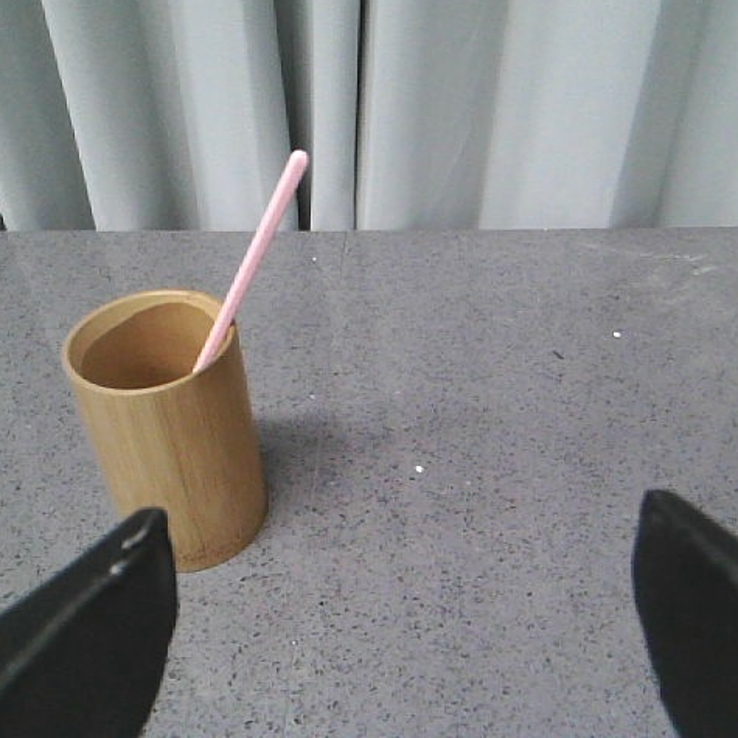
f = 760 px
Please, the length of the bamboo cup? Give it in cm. ~14.8 cm.
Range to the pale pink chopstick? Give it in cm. ~33.3 cm.
